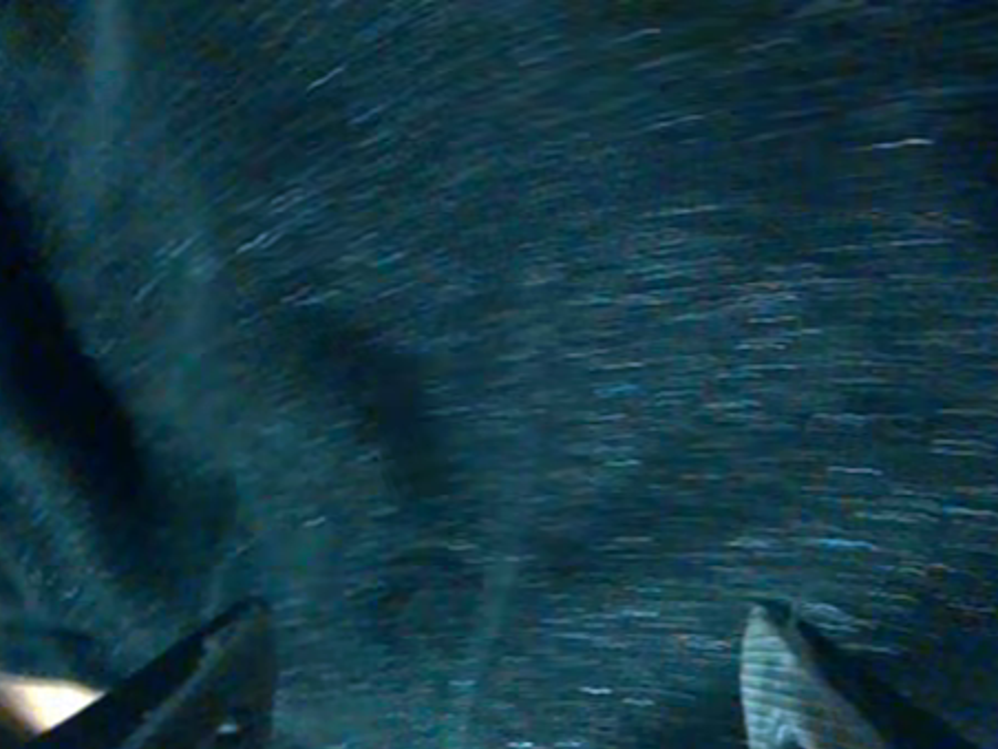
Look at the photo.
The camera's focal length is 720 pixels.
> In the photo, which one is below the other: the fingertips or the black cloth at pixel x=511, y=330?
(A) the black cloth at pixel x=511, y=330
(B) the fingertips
B
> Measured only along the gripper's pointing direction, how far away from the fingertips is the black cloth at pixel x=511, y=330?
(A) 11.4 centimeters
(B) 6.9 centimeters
A
